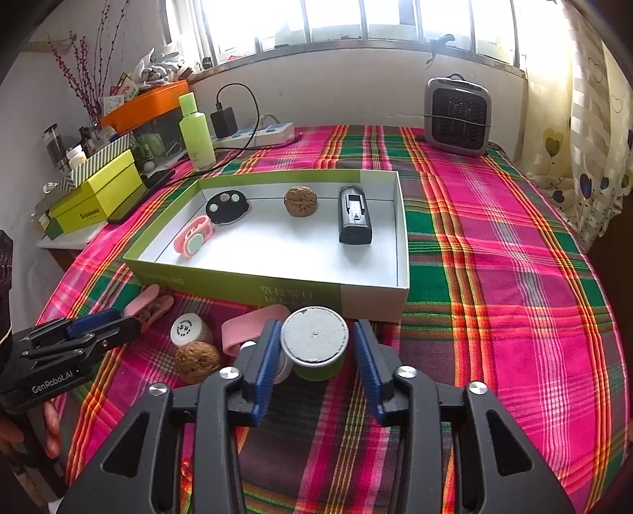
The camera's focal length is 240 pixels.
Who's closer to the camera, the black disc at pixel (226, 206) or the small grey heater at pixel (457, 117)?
the black disc
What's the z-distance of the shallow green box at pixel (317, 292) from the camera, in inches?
5.5in
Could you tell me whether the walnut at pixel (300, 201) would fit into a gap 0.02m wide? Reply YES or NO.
NO
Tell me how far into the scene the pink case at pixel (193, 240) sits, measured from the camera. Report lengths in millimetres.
215mm
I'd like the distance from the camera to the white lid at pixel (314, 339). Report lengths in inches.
4.2in
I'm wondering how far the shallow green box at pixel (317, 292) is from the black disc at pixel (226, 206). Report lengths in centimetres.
16.2cm
